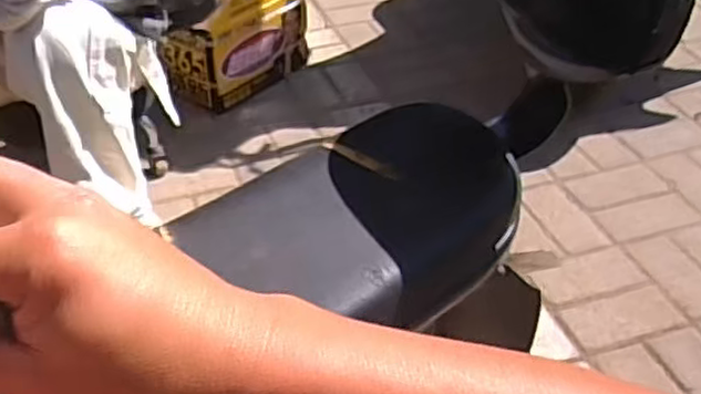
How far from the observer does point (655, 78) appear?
169.2cm

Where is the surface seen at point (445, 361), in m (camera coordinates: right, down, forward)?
(0.036, 0.062, 0.278)

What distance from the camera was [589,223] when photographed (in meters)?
1.34

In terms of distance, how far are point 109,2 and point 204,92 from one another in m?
0.52

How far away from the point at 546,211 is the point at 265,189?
955 mm

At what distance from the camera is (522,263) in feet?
2.17

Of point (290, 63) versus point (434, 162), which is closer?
point (434, 162)

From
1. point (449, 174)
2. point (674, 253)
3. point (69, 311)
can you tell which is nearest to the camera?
point (69, 311)

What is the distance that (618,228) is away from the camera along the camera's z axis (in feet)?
4.36

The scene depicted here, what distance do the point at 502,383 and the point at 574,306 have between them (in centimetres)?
99.2

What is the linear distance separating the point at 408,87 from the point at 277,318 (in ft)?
4.76

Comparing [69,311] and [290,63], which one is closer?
[69,311]

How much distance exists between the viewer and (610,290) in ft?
4.08

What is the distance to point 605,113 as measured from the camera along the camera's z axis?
1.59 metres

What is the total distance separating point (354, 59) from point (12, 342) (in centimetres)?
162.5

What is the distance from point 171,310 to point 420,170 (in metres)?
0.33

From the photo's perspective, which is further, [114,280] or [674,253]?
[674,253]

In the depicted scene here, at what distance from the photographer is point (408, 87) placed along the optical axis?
1.68m

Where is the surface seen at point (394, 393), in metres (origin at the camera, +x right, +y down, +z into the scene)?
(0.015, 0.069, 0.260)

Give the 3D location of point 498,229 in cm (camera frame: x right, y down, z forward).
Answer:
(10.7, 2.4, 54.4)

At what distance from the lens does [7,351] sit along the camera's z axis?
23.7 cm

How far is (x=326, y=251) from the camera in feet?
1.61

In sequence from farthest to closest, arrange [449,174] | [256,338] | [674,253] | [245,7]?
[245,7] → [674,253] → [449,174] → [256,338]
